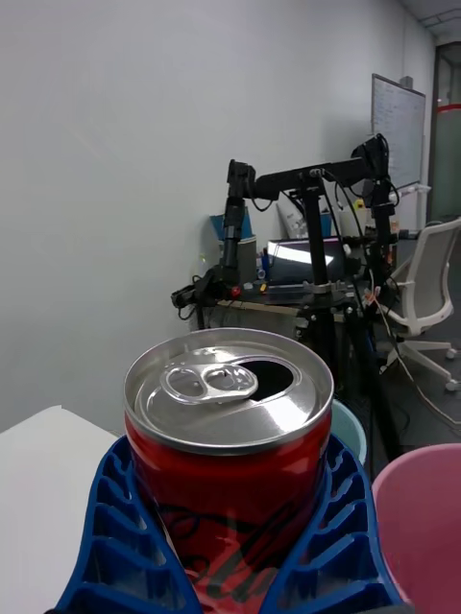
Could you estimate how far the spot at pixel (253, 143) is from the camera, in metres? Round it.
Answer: Approximately 2.14 metres.
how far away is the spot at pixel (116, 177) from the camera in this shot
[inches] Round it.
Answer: Approximately 58 inches.
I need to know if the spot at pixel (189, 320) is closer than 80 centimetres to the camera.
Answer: No.
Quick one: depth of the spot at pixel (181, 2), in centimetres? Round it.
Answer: Approximately 162 centimetres.
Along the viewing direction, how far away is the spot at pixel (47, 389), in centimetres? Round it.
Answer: Approximately 135 centimetres.
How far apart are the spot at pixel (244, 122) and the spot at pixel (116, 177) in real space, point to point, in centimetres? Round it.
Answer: Approximately 94 centimetres.
